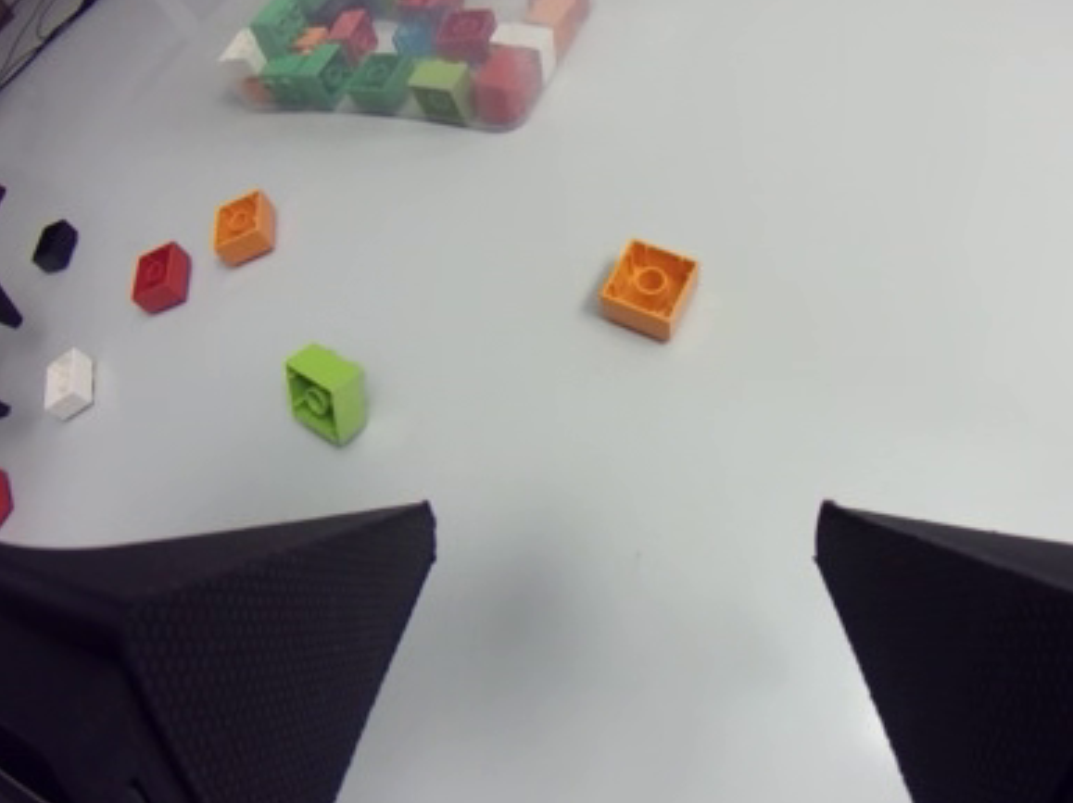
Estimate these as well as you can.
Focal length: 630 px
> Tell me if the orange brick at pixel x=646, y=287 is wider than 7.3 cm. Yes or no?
No.
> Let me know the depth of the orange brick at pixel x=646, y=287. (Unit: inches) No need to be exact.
11 in.
